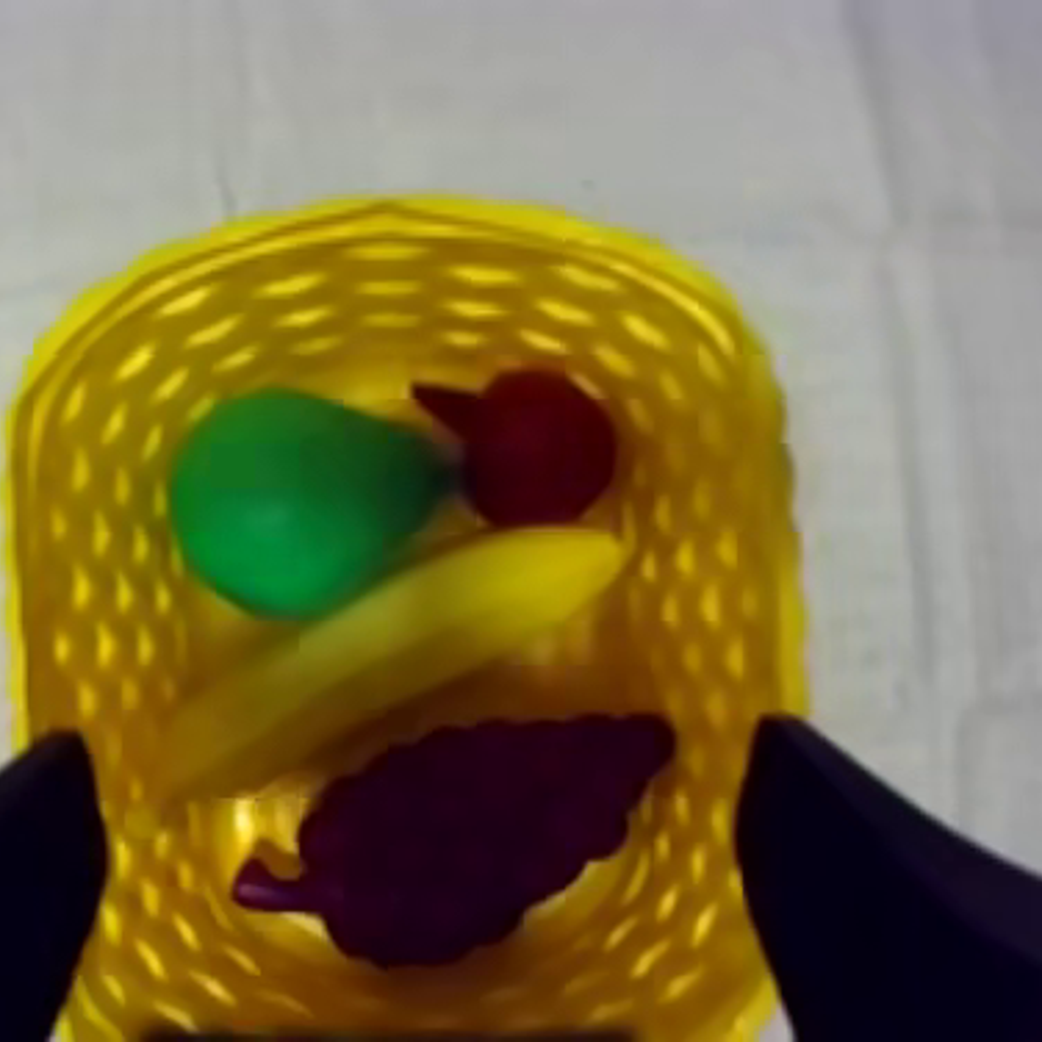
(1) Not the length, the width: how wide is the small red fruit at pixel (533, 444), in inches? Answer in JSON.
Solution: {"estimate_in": 1.7}
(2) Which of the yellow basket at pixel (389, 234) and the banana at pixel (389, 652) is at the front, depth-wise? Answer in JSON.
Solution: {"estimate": "yellow basket"}
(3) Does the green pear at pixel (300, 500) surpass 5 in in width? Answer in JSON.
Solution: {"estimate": false}
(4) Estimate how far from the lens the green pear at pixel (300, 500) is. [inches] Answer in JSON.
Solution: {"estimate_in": 11.0}
